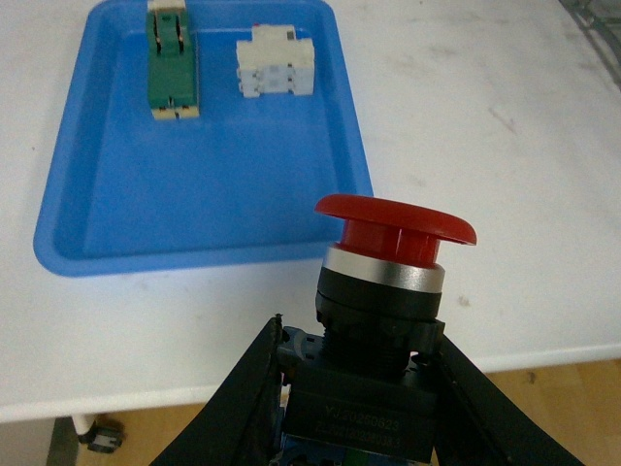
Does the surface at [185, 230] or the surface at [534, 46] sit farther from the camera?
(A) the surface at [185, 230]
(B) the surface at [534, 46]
B
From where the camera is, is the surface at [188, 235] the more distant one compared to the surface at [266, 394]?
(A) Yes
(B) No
A
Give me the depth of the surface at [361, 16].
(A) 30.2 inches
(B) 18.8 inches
B
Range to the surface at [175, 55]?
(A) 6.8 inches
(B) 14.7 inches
B
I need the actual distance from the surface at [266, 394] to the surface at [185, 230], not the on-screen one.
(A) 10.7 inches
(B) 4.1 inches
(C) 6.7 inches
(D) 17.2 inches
A
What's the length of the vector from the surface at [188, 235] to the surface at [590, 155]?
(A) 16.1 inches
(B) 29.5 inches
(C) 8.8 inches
A
